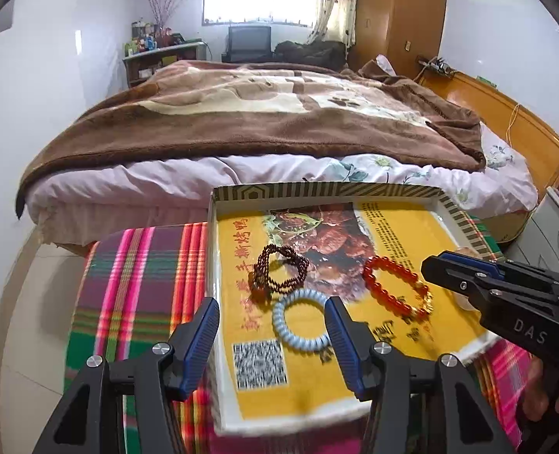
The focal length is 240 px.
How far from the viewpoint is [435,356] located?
16.2cm

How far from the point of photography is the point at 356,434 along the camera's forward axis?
0.121 meters

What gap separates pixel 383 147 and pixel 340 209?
0.408 meters

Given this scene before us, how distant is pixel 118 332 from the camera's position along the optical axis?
0.526ft

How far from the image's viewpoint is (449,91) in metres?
1.260

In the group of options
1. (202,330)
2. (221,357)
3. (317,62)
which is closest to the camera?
(202,330)

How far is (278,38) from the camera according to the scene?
1863mm

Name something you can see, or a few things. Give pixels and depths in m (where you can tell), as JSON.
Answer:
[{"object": "plaid cloth", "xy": [133, 278], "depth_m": 0.201}, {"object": "pale blue coil hair tie", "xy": [301, 327]}, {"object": "shallow box lid", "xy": [234, 195], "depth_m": 0.261}, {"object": "brown blanket", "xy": [261, 112], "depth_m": 0.643}, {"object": "wooden headboard", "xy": [509, 112]}, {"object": "dark red bead bracelet", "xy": [280, 273]}]

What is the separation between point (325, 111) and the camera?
69.1 centimetres

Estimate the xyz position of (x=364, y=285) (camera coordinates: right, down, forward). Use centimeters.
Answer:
(8.1, 5.5, 21.3)

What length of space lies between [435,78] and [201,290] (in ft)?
7.208

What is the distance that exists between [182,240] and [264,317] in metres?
0.123

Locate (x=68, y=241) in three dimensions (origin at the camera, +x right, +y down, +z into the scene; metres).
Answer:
(-0.495, 0.025, 0.397)

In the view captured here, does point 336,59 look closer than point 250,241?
No

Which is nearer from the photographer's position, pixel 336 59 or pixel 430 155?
pixel 430 155

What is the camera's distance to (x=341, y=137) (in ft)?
1.874

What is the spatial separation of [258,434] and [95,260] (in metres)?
0.239

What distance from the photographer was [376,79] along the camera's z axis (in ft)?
4.678
